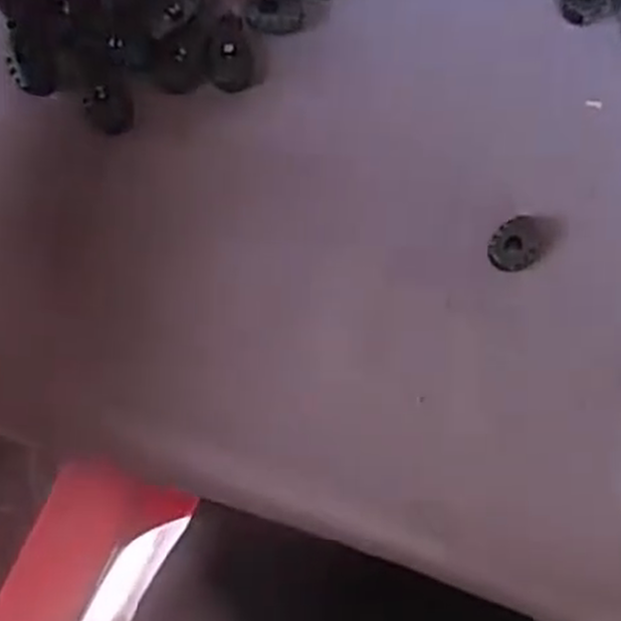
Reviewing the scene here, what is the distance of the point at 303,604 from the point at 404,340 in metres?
0.186

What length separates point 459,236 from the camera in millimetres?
315

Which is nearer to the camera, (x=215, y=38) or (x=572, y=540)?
(x=572, y=540)

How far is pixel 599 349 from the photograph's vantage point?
0.303 meters

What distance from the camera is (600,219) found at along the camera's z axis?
31.8 centimetres

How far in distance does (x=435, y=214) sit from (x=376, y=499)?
0.114 metres

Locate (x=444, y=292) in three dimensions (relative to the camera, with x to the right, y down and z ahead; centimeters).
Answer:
(5.3, -0.6, 31.2)

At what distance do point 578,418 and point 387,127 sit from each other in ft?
0.448

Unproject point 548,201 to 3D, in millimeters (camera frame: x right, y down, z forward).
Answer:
(96, -43, 318)

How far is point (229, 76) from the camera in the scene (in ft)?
1.095

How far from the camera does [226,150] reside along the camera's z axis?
1.079ft

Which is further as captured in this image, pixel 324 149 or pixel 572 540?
pixel 324 149

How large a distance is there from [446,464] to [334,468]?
0.044 meters

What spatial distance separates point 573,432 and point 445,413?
51mm

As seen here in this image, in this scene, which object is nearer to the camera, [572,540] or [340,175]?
[572,540]

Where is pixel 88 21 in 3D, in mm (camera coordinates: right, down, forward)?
(-84, -110, 338)

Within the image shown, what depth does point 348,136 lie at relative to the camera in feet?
1.066

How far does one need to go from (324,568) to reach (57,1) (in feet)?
0.948

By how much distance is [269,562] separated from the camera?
0.426 metres

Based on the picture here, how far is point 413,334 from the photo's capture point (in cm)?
31.1

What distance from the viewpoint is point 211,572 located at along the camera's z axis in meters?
0.428
